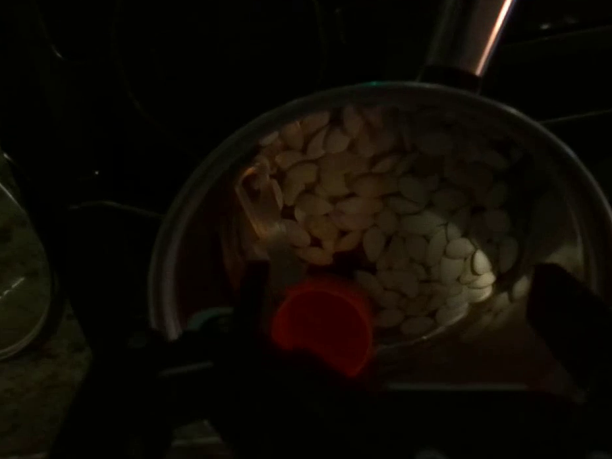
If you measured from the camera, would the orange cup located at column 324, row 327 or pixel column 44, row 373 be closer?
the orange cup located at column 324, row 327
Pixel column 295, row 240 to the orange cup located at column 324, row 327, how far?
5.1 cm
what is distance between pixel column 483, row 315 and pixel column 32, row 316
33.8 cm
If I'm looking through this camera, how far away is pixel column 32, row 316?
38.5 cm
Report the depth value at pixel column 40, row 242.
33.5 cm
